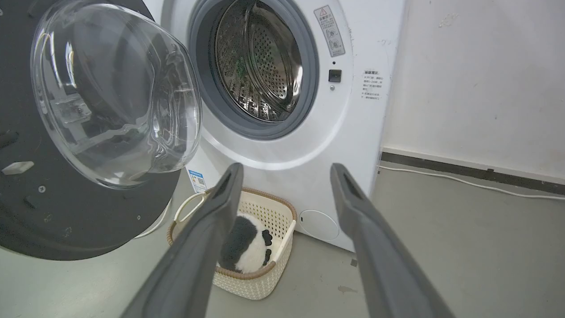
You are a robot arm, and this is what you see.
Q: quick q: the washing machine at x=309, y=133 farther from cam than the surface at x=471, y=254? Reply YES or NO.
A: NO
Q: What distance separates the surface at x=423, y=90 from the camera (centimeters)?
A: 78.2 centimeters
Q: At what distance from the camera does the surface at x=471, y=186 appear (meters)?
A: 0.814 meters
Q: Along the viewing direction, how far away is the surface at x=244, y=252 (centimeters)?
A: 52.5 centimeters
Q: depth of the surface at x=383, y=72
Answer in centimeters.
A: 34.2 centimeters
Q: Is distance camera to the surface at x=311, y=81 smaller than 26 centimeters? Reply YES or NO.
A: NO
